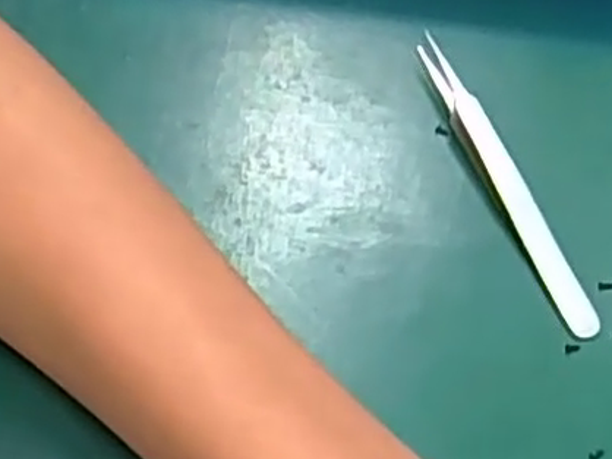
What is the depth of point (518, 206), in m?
0.29
